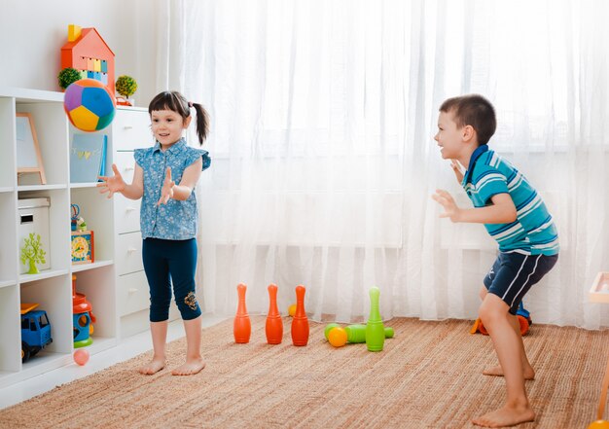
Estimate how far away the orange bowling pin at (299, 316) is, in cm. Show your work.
Edges: (300, 285), (300, 346)
Physical size ≈ 23.9 cm
Size in pixels = 346 − 285 = 61 px
Focal length ≈ 760 px
Depth = focal length × physical size / size in pixels = 760 × 23.9 / 61 = 297.8 cm
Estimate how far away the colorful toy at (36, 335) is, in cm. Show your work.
Edges: (30, 311), (32, 357)
Physical size ≈ 17.1 cm
Size in pixels = √((32 − 30)² + (357 − 311)²) = 46 px
Depth = focal length × physical size / size in pixels = 760 × 17.1 / 46 = 282.5 cm
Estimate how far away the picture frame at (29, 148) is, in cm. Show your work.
Edges: (17, 112), (43, 184)
Physical size ≈ 28.3 cm
Size in pixels = √((43 − 17)² + (184 − 112)²) = 77 px
Depth = focal length × physical size / size in pixels = 760 × 28.3 / 77 = 279.3 cm
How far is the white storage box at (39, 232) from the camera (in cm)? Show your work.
Edges: (34, 197), (33, 274)
Physical size ≈ 28.5 cm
Size in pixels = √((34 − 33)² + (274 − 197)²) = 77 px
Depth = focal length × physical size / size in pixels = 760 × 28.5 / 77 = 281.3 cm
